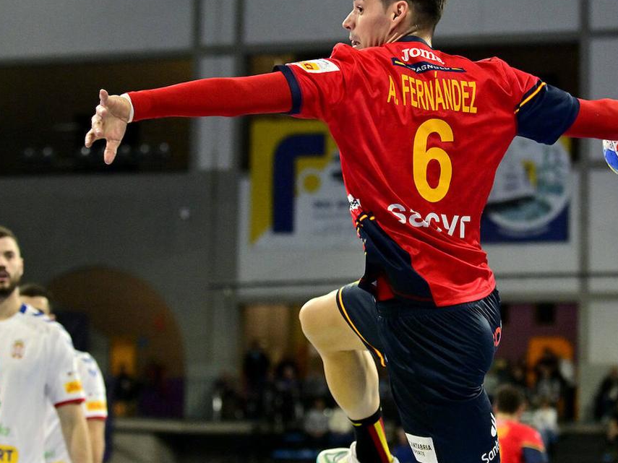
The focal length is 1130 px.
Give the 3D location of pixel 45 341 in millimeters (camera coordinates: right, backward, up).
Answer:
(-1471, -6325, -613)

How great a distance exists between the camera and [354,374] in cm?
426

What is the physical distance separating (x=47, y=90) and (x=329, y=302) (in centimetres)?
2370

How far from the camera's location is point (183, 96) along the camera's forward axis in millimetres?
3154

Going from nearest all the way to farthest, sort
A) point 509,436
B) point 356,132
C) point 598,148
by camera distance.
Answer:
point 356,132 → point 509,436 → point 598,148

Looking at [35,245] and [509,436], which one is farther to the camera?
[35,245]

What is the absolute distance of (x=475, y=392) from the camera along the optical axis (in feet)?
11.5

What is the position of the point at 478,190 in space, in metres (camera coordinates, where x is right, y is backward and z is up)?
(0.54, -3.62, 0.13)

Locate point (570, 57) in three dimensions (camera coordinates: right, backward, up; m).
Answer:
(5.32, -23.05, 3.54)

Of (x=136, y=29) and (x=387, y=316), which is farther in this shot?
(x=136, y=29)

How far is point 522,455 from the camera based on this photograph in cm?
824

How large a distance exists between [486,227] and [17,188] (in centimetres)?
977

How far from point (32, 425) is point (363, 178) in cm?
340

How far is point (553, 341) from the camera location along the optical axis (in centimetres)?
2823

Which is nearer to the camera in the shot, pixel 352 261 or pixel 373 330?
pixel 373 330

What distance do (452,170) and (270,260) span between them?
18761 millimetres

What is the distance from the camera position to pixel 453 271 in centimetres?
355

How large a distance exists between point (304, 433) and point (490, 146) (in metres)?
16.5

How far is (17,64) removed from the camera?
24.0 meters

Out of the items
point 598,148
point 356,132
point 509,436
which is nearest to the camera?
point 356,132

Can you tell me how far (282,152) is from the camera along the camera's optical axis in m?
22.3

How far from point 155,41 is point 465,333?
20466mm

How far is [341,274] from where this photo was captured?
21.9m
